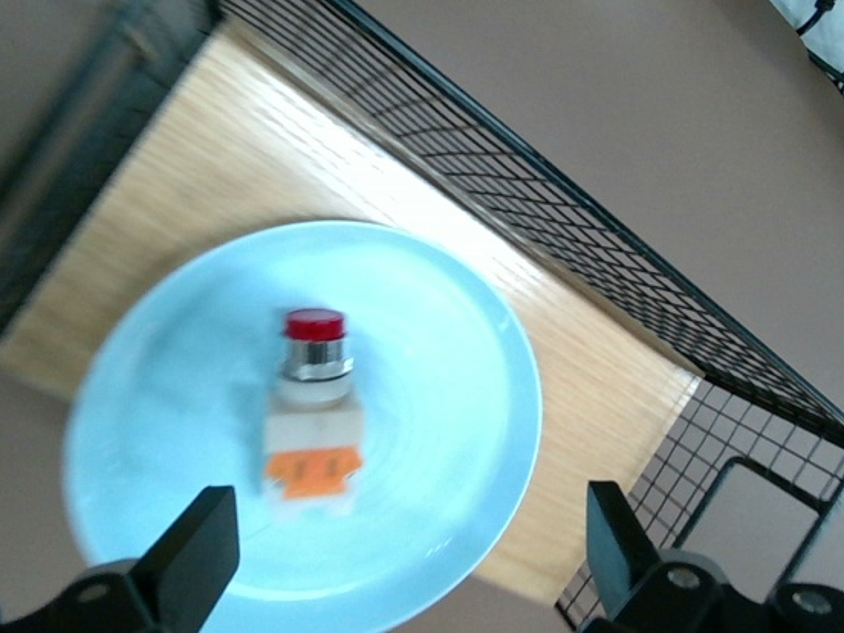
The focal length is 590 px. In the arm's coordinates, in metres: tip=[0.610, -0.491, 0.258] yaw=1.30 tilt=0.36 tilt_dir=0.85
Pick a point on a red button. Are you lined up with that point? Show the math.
Red button: at (314, 326)
Going straight down, the gripper lands at: (353, 365)
Offset right in the picture ~ -0.016 m
Offset up in the picture ~ 0.019 m
Picture right, in the arm's axes = (cos(yaw), sin(yaw)) = (cos(1.30), sin(1.30)) = (0.267, 0.964)
Picture up, in the arm's axes = (-sin(yaw), cos(yaw)) = (-0.964, 0.267)
Move = offset right * picture right + offset up * picture up = -0.016 * (0.267, 0.964) + 0.019 * (-0.964, 0.267) = (-0.023, -0.010) m
New position = tip + move = (0.610, -0.491) + (-0.023, -0.010) = (0.587, -0.501) m
Length of the move = sqrt((-0.023)**2 + (-0.010)**2) = 0.025 m
Lined up (within 0.02 m)? 0.025 >= 0.02, so no
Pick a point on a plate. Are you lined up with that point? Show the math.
Plate: at (167, 415)
Going straight down, the gripper lands at: (353, 365)
Offset right in the picture ~ -0.078 m
Offset up in the picture ~ -0.018 m
Picture right, in the arm's axes = (cos(yaw), sin(yaw)) = (cos(1.30), sin(1.30)) = (0.267, 0.964)
Picture up, in the arm's axes = (-sin(yaw), cos(yaw)) = (-0.964, 0.267)
Move = offset right * picture right + offset up * picture up = -0.078 * (0.267, 0.964) + (-0.018) * (-0.964, 0.267) = (-0.003, -0.080) m
New position = tip + move = (0.610, -0.491) + (-0.003, -0.080) = (0.607, -0.571) m
Length of the move = sqrt((-0.003)**2 + (-0.080)**2) = 0.080 m
Lined up (within 0.02 m)? 0.080 >= 0.02, so no
